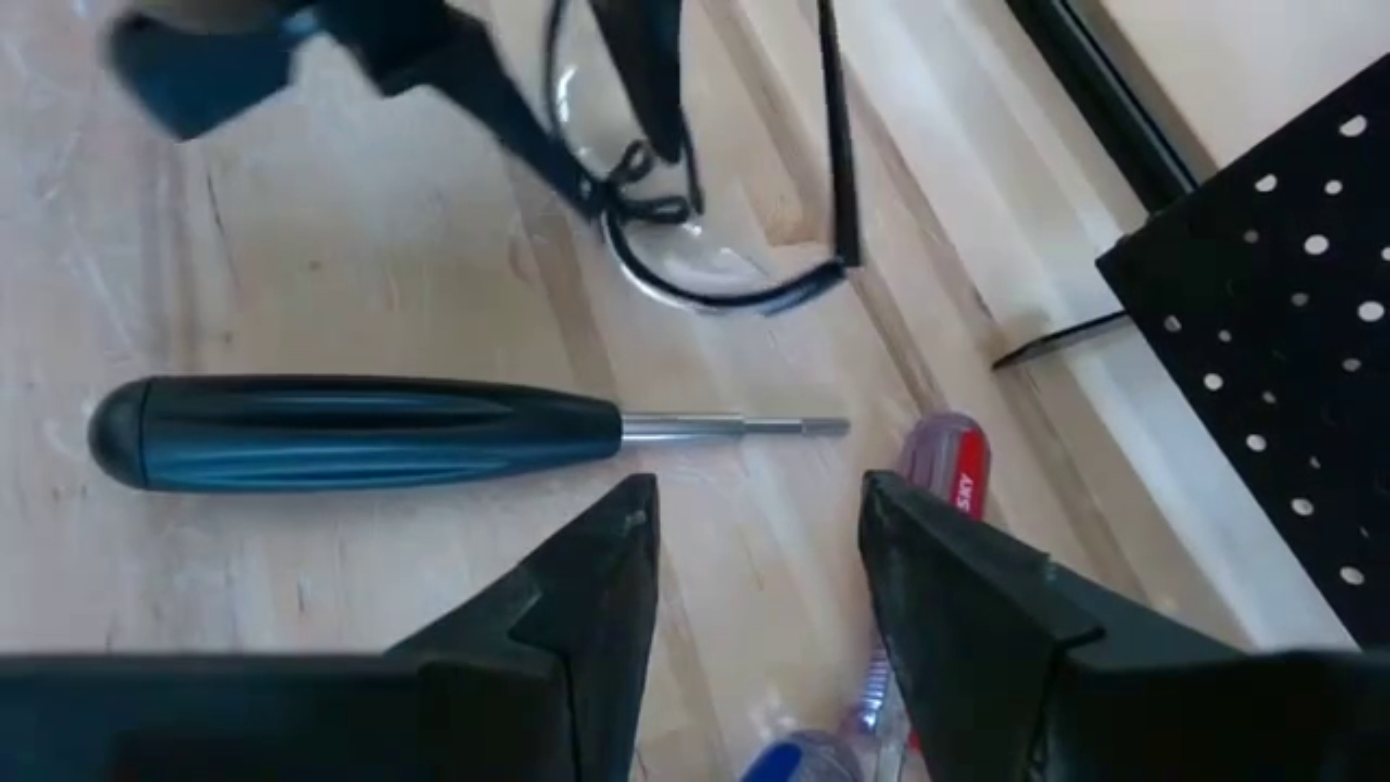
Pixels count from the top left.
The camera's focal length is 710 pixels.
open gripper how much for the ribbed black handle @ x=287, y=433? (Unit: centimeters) It measures about 2.6 cm.
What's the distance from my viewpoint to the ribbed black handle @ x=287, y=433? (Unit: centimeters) Somewhere near 15.6 cm.
